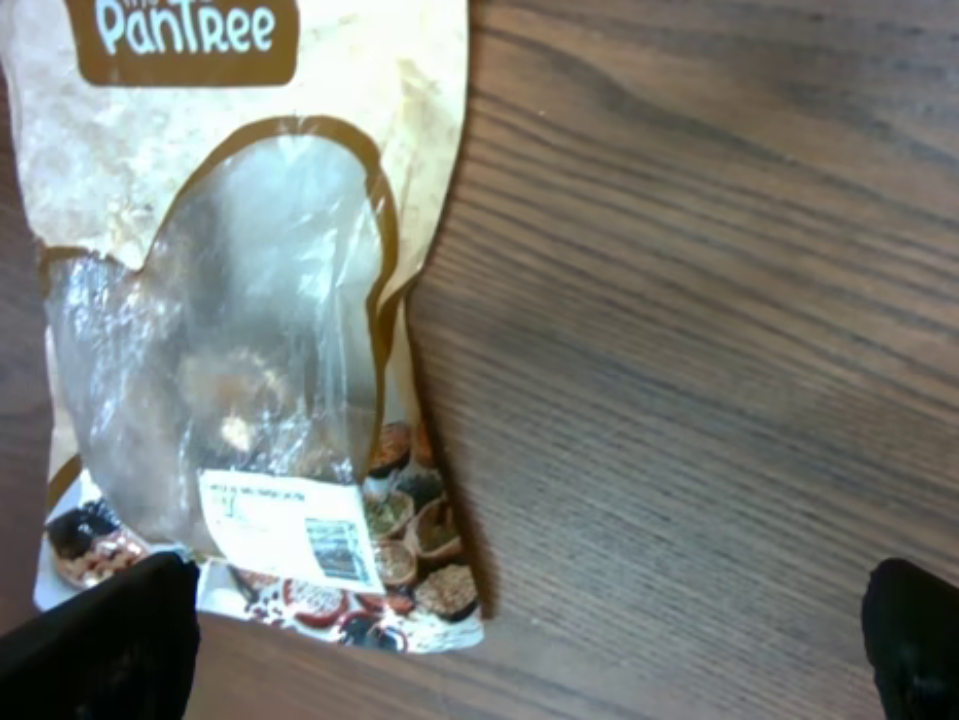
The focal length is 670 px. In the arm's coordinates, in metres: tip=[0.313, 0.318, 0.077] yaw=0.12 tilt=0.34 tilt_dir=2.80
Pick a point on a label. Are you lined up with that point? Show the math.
Label: pixel (289, 527)
Going straight down, the gripper lands at: (645, 398)
Gap right in the picture ~ -0.091 m
Gap up in the picture ~ -0.038 m
Picture right, in the arm's axes = (cos(yaw), sin(yaw)) = (cos(0.12), sin(0.12)) = (0.993, 0.120)
Picture up, in the arm's axes = (-sin(yaw), cos(yaw)) = (-0.120, 0.993)
Move = gap right * picture right + gap up * picture up = -0.091 * (0.993, 0.120) + (-0.038) * (-0.120, 0.993) = (-0.086, -0.049) m
Goal = tip + move = (0.313, 0.318) + (-0.086, -0.049) = (0.227, 0.269) m
Distance to move = sqrt((-0.086)**2 + (-0.049)**2) = 0.099 m
Lined up (within 0.02 m)? 0.099 >= 0.02, so no
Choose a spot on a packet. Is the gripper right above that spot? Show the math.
Packet: pixel (237, 105)
Going straight down, the gripper lands at: (645, 398)
Gap right in the picture ~ -0.108 m
Gap up in the picture ~ 0.072 m
Picture right, in the arm's axes = (cos(yaw), sin(yaw)) = (cos(0.12), sin(0.12)) = (0.993, 0.120)
Picture up, in the arm's axes = (-sin(yaw), cos(yaw)) = (-0.120, 0.993)
Move = gap right * picture right + gap up * picture up = -0.108 * (0.993, 0.120) + 0.072 * (-0.120, 0.993) = (-0.116, 0.059) m
Goal = tip + move = (0.313, 0.318) + (-0.116, 0.059) = (0.197, 0.377) m
Distance to move = sqrt((-0.116)**2 + 0.059**2) = 0.130 m
Lined up (within 0.02 m)? 0.130 >= 0.02, so no
